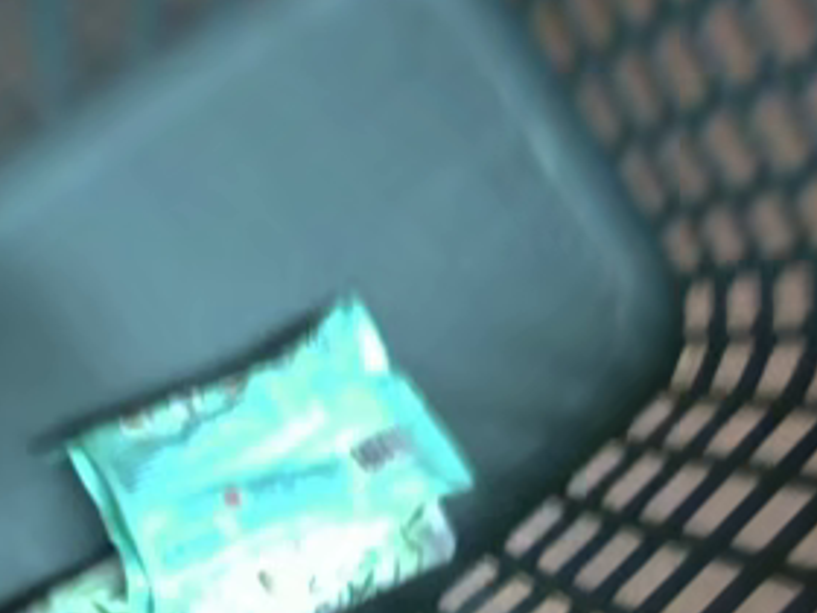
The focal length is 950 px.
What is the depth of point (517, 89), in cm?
39.5
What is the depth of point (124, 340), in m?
0.35
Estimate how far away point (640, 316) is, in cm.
40.9
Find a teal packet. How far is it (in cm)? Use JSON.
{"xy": [301, 445], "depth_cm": 35.3}
